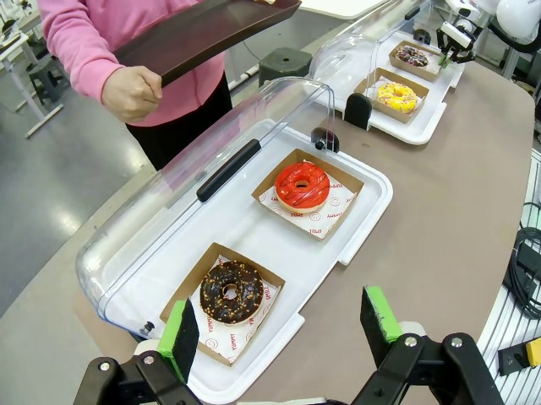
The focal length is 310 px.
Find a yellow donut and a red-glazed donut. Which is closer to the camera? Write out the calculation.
Yellow donut: pixel (397, 96), depth ≈ 61.0 cm
Red-glazed donut: pixel (303, 183), depth ≈ 51.1 cm
Compare the depths: 51.1 < 61.0
Closer to the camera: red-glazed donut
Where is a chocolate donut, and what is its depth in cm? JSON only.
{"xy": [235, 273], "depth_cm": 42.4}
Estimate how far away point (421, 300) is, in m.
0.414
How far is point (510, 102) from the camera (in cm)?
63.4
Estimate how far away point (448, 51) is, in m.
0.629
